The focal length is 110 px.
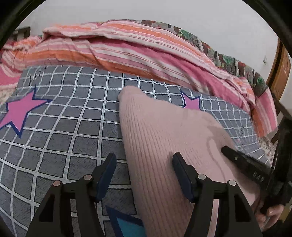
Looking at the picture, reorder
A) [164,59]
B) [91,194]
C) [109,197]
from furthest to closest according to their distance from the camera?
[164,59]
[109,197]
[91,194]

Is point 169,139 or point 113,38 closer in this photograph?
point 169,139

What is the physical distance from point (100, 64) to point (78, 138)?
245 millimetres

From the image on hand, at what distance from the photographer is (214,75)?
33.7cm

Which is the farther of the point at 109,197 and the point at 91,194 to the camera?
the point at 109,197

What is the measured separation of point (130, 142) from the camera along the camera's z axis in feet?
0.458

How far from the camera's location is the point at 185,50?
11.41 inches

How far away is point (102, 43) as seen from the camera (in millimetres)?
254

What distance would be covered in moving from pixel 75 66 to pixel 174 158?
1.105 ft

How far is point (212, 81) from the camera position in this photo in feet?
1.105

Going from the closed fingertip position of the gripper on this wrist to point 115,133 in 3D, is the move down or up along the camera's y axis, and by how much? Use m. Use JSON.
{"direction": "up", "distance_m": 0.023}

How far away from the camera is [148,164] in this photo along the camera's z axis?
113 millimetres

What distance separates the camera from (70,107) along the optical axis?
191mm

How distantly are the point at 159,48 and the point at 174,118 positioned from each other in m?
0.235

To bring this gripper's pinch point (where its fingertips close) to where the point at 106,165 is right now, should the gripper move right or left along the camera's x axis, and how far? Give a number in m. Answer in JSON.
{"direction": "left", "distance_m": 0.033}

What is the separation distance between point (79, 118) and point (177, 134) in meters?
0.170

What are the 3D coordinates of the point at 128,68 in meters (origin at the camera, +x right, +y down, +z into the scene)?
(-0.048, -0.176, 0.302)

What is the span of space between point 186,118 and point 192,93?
176 millimetres

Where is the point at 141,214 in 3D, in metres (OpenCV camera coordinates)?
(-0.003, 0.087, 0.086)

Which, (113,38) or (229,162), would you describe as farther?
(113,38)

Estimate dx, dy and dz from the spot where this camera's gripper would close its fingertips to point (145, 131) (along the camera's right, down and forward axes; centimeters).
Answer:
(0.2, -2.8, 1.5)

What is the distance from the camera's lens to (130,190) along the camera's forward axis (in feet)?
0.376

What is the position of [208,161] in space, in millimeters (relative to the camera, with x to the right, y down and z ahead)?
(86, 48, 129)

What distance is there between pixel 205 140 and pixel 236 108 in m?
0.361

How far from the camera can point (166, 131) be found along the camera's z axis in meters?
0.154

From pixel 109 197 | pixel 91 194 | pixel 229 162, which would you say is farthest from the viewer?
pixel 229 162

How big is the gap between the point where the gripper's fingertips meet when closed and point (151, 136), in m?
0.026
